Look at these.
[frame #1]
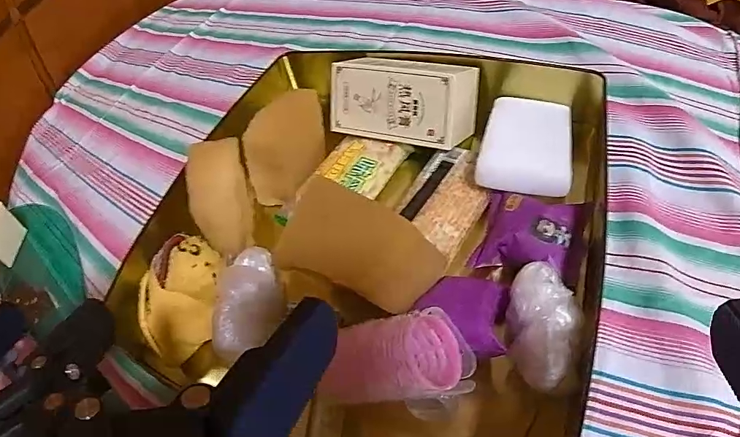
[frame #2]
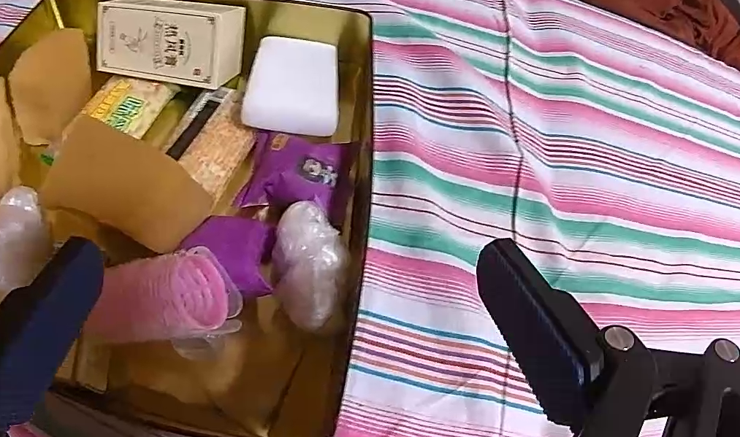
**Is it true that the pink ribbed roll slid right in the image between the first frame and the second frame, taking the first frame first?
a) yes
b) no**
b

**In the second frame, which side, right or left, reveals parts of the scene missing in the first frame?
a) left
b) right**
b

